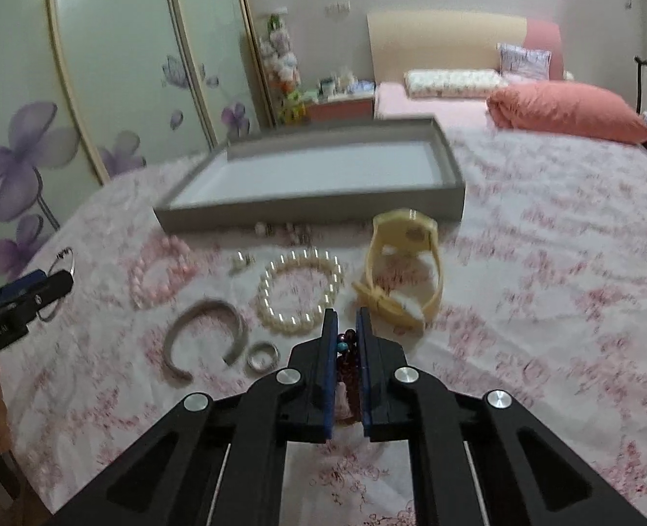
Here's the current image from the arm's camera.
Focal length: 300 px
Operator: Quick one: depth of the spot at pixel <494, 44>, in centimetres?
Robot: 140.2
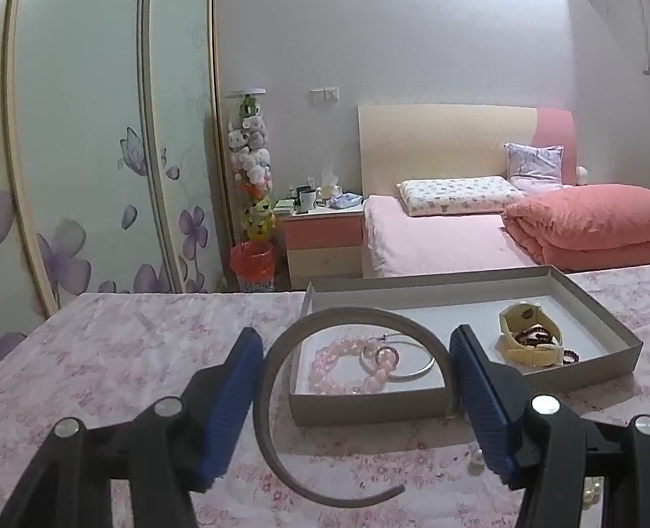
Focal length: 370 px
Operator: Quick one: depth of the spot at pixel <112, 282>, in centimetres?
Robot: 116.7
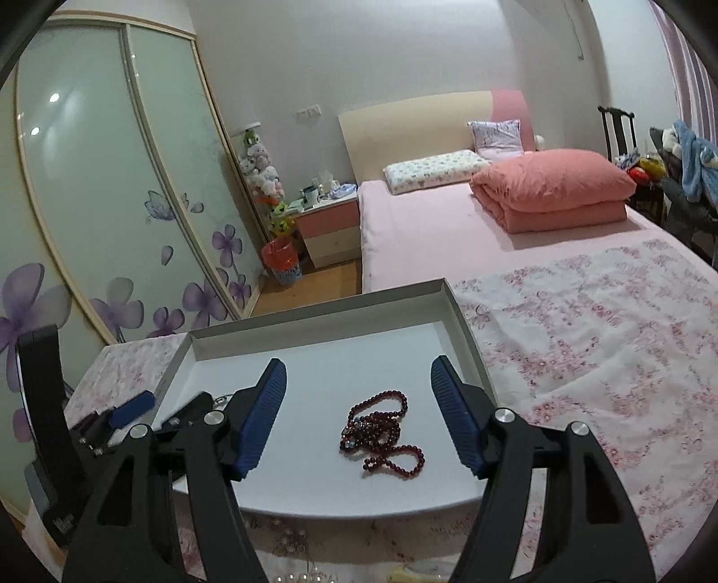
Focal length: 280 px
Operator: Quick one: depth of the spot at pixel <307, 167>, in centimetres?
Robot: 192.9
